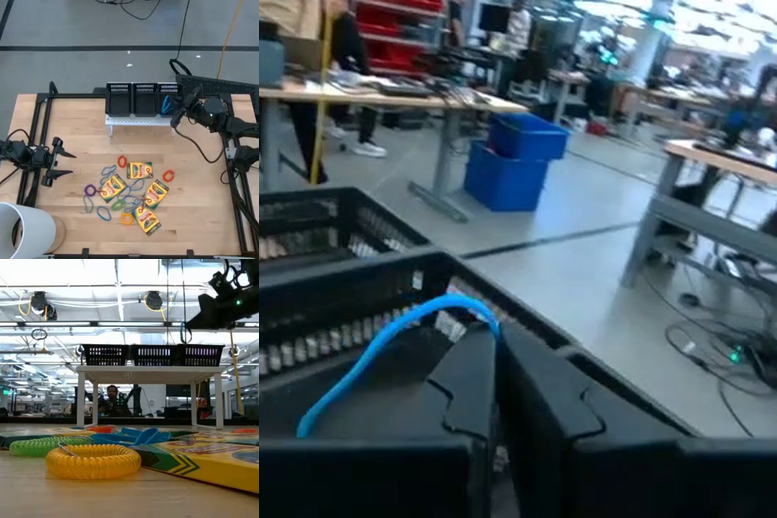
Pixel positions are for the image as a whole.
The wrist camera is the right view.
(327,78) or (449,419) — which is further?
(327,78)

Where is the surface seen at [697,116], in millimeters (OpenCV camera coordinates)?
(1947, -1585, 5479)

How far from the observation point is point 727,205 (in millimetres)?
3143

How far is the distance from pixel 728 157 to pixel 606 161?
3108 millimetres

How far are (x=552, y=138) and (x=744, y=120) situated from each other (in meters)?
1.224

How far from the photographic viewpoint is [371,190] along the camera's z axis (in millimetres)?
3170

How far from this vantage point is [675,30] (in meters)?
5.311

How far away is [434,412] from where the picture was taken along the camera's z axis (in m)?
0.063

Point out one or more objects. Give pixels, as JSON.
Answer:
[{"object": "mesh bin", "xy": [330, 324]}, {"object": "blue band", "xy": [375, 347]}]

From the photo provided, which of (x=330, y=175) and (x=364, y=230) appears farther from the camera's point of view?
(x=330, y=175)

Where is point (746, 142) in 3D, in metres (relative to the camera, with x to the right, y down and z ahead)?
(1.112, -0.574, 2.486)

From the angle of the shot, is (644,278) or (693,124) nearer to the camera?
(644,278)

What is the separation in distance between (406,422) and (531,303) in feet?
7.627

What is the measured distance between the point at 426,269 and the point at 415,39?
4981 millimetres

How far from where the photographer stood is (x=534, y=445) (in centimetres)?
7.4

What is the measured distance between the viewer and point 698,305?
2.806 m

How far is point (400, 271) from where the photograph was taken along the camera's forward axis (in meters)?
0.266

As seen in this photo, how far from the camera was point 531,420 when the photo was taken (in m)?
0.075
